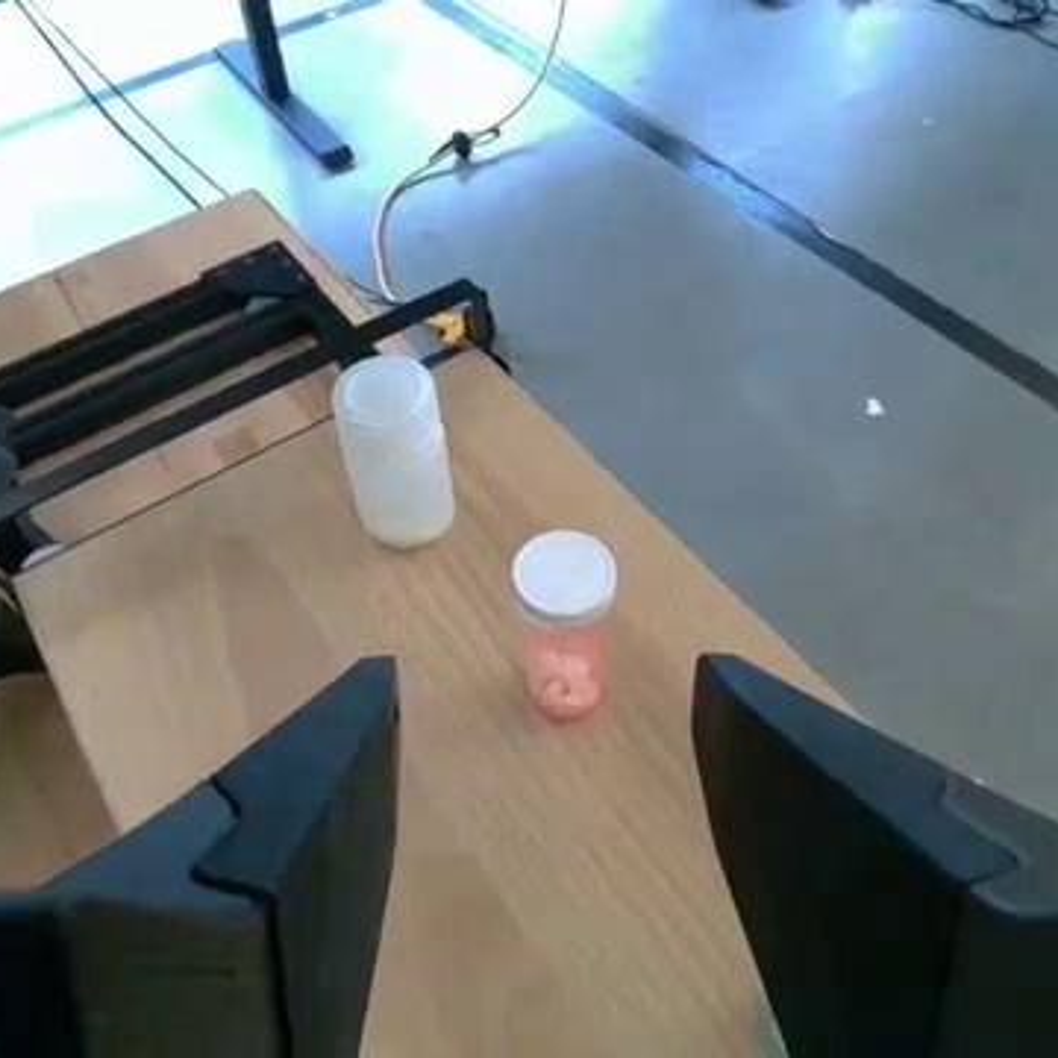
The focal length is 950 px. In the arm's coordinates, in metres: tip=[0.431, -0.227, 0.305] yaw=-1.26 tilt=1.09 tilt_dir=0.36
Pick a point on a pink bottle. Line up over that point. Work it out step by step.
Pink bottle: pixel (565, 562)
Spot straight below the gripper: (574, 1048)
Gap right in the picture ≈ 0.004 m
Gap up in the picture ≈ 0.096 m
Picture right, in the arm's axes = (cos(yaw), sin(yaw)) = (cos(-1.26), sin(-1.26)) = (0.306, -0.952)
Picture up, in the arm's axes = (-sin(yaw), cos(yaw)) = (0.952, 0.306)
Move = gap right · picture right + gap up · picture up = 0.004 · (0.306, -0.952) + 0.096 · (0.952, 0.306) = (0.093, 0.026) m
New position = tip + move = (0.431, -0.227) + (0.093, 0.026) = (0.524, -0.201) m
Length of the move = √(0.093² + 0.026²) = 0.097 m
Already lined up (within 0.02 m)? 0.097 ≥ 0.02, so no
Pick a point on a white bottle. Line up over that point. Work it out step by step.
White bottle: pixel (389, 427)
Spot straight below the gripper: (574, 1048)
Gap right in the picture ≈ -0.046 m
Gap up in the picture ≈ 0.155 m
Picture right, in the arm's axes = (cos(yaw), sin(yaw)) = (cos(-1.26), sin(-1.26)) = (0.306, -0.952)
Picture up, in the arm's axes = (-sin(yaw), cos(yaw)) = (0.952, 0.306)
Move = gap right · picture right + gap up · picture up = -0.046 · (0.306, -0.952) + 0.155 · (0.952, 0.306) = (0.133, 0.091) m
New position = tip + move = (0.431, -0.227) + (0.133, 0.091) = (0.564, -0.136) m
Length of the move = √(0.133² + 0.091²) = 0.161 m
Already lined up (within 0.02 m)? 0.161 ≥ 0.02, so no
